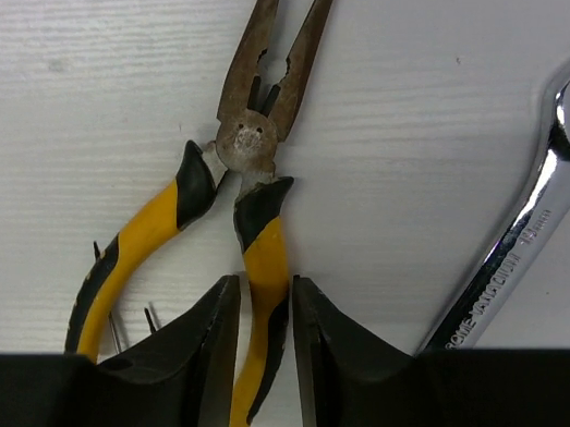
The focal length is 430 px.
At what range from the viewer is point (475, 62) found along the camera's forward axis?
0.445 ft

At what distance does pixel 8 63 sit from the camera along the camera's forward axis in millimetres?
134

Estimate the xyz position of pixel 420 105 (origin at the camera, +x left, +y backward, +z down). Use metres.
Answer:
(-0.042, -0.138, -0.034)

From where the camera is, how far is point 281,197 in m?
0.136

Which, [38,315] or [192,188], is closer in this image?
[192,188]

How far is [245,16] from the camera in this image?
132 millimetres

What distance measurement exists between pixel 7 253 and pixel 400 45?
0.151 meters

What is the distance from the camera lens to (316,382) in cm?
7.8

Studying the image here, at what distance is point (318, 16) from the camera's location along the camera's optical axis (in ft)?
0.423

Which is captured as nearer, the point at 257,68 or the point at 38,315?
the point at 257,68

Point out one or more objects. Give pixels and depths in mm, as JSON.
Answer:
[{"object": "yellow-and-black long-nose pliers", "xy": [246, 151], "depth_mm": 131}, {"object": "large silver wrench", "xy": [530, 228], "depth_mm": 145}]

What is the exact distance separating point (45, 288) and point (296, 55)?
0.393 feet

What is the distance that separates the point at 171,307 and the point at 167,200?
43 millimetres

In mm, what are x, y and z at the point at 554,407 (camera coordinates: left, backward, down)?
(-19, -31, 14)

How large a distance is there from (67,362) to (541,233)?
152mm

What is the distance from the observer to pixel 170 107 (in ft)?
0.452

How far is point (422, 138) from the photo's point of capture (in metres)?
0.141
